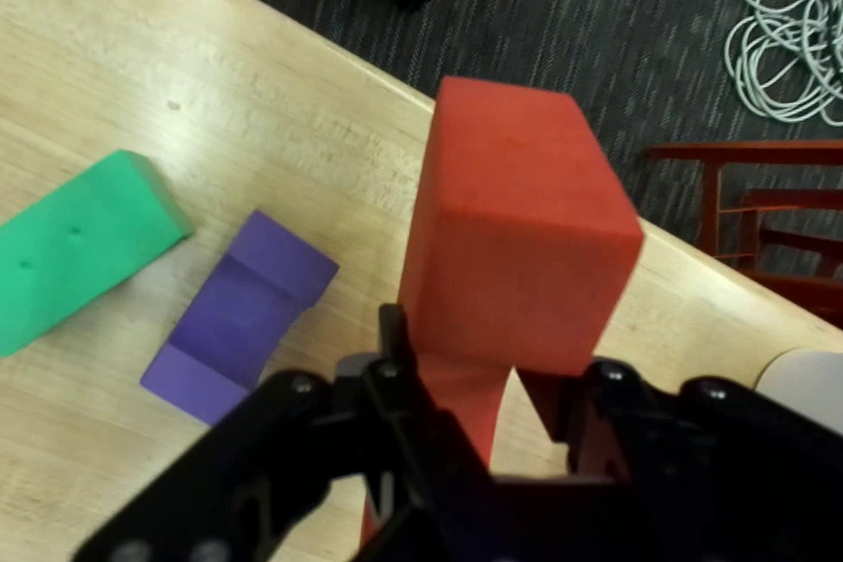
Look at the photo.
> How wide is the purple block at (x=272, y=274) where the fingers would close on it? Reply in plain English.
The purple block at (x=272, y=274) is roughly 36 mm across.
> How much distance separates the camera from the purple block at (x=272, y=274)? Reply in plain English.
Seen from the camera, the purple block at (x=272, y=274) lies at a depth of 204 mm.
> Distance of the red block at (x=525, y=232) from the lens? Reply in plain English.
The estimated depth of the red block at (x=525, y=232) from the camera is 105 mm.
